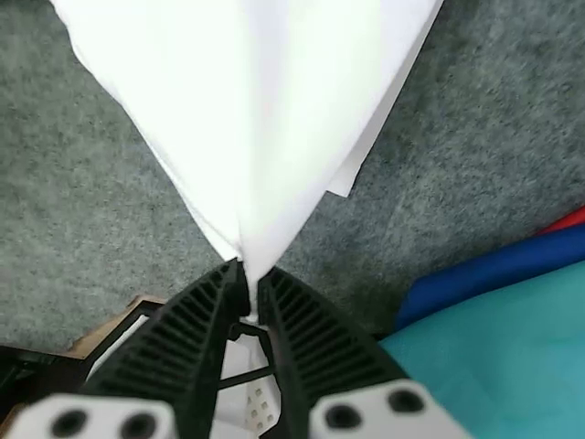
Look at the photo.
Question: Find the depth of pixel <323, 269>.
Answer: About 20.7 centimeters.

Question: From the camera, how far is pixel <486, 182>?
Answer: About 18.6 centimeters.

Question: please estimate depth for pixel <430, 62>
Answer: About 16.5 centimeters.

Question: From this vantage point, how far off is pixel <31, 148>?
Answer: About 18.8 centimeters.

